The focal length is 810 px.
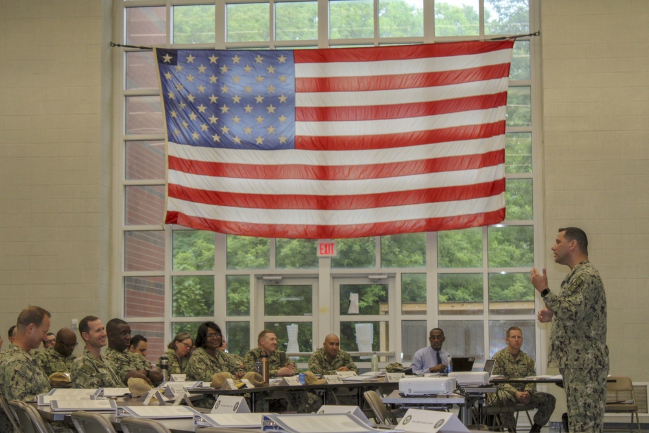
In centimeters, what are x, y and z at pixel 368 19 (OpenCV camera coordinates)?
(60, -269, 1113)

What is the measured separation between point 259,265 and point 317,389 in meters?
3.85

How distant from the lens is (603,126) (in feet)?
33.6

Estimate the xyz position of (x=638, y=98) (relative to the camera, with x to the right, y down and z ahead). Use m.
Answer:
(3.97, -1.48, 10.27)

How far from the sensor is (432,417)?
260 centimetres

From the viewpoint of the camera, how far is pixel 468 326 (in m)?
10.5

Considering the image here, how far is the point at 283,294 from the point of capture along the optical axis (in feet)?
35.5

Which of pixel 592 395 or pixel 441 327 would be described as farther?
pixel 441 327

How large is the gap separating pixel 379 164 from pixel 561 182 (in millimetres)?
2301

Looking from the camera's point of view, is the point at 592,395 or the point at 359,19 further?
the point at 359,19

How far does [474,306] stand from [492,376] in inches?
91.8

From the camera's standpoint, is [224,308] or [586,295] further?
[224,308]

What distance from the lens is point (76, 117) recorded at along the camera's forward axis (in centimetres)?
1084

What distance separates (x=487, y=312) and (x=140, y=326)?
4577 millimetres

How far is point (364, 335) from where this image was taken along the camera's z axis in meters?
10.6

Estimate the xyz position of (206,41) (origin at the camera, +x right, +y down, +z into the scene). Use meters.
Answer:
(-1.65, -2.43, 11.31)

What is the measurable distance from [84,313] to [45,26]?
3.93m

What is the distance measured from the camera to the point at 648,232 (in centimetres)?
1007

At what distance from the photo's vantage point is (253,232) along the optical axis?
418 inches

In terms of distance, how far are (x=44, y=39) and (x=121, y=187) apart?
88.9 inches

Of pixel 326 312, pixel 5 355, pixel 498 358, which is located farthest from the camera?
pixel 326 312

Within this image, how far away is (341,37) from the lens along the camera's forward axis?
36.6ft

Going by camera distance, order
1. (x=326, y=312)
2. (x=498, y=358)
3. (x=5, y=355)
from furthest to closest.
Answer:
(x=326, y=312) > (x=498, y=358) > (x=5, y=355)
